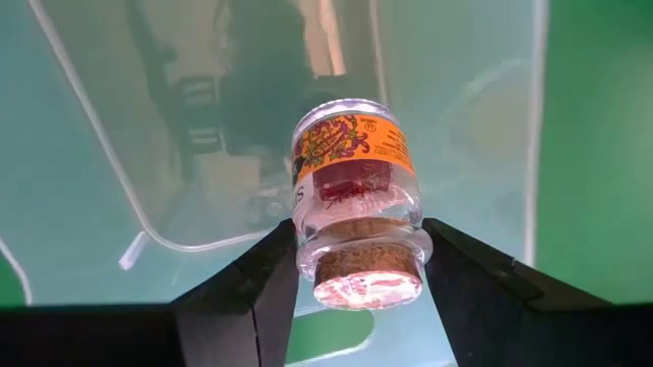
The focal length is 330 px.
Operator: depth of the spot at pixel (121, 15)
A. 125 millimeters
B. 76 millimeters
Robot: A.
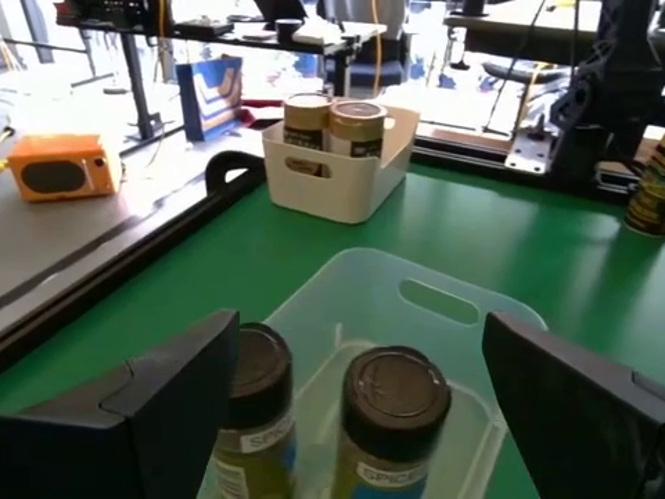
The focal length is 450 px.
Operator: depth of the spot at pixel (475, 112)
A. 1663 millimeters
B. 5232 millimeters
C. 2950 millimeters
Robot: C.
